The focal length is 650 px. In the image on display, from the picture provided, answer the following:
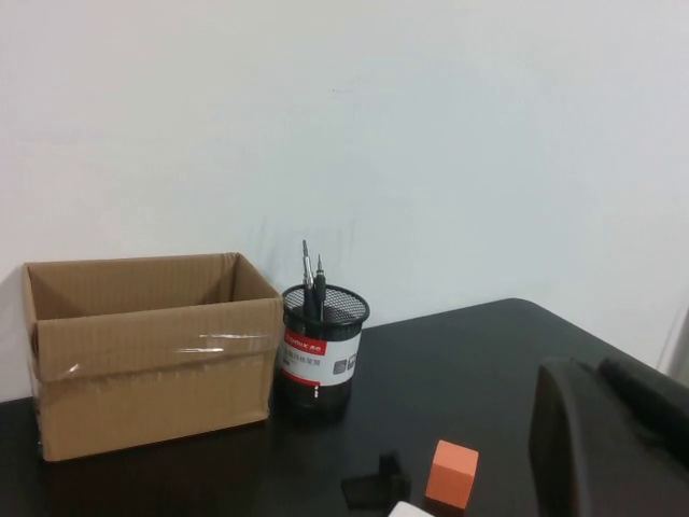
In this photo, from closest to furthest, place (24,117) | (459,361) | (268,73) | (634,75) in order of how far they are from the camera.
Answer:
(24,117) < (268,73) < (459,361) < (634,75)

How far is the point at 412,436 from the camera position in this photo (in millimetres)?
643

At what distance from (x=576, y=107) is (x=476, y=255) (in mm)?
243

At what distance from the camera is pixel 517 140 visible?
0.86 m

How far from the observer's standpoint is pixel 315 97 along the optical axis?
26.81 inches

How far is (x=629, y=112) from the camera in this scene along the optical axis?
37.76 inches

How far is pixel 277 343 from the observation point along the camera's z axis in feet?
1.99

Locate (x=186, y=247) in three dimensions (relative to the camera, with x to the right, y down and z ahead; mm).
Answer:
(-157, -26, 667)

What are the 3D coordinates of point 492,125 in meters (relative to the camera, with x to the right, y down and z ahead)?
(0.191, -0.186, 0.827)

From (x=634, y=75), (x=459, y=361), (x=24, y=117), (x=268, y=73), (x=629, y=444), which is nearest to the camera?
(x=629, y=444)

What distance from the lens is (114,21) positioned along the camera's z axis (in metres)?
0.56

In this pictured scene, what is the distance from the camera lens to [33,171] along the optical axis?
1.859 feet

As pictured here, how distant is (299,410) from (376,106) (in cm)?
34.1

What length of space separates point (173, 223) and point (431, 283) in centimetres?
37.0

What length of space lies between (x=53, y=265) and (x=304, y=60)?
0.31 metres

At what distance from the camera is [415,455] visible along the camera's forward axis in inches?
24.30

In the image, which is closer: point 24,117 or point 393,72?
point 24,117

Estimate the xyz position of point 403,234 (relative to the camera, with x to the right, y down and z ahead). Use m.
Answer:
(0.078, -0.049, 0.816)

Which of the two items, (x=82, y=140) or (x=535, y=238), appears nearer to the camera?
(x=82, y=140)

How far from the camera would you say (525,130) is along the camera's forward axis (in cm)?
86.1

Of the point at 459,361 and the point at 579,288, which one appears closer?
the point at 459,361

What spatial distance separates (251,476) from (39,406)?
0.18 meters

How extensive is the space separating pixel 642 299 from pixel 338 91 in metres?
0.75
